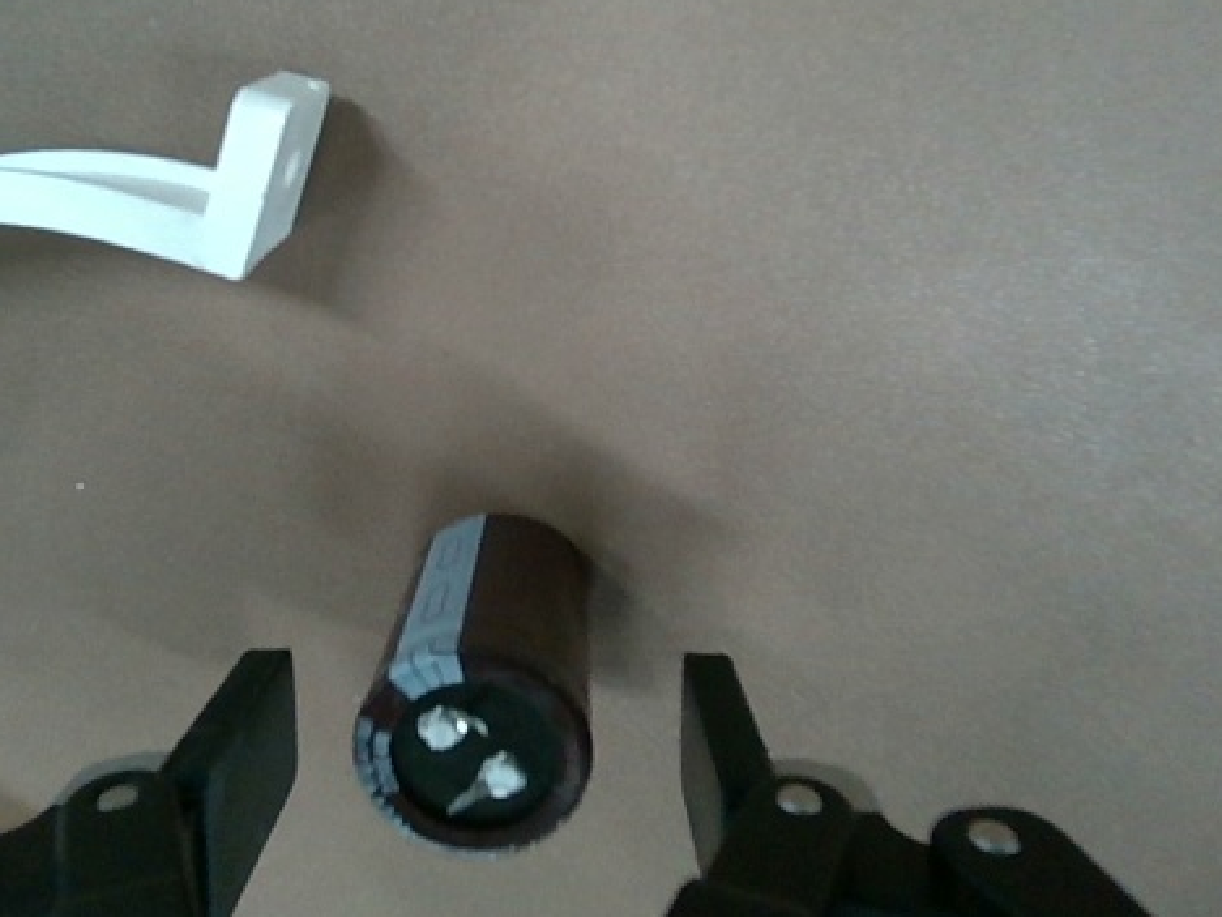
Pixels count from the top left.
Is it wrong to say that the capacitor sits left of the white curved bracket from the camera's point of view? yes
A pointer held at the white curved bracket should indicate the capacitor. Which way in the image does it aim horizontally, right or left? right
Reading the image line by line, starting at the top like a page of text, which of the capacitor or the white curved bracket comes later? the capacitor
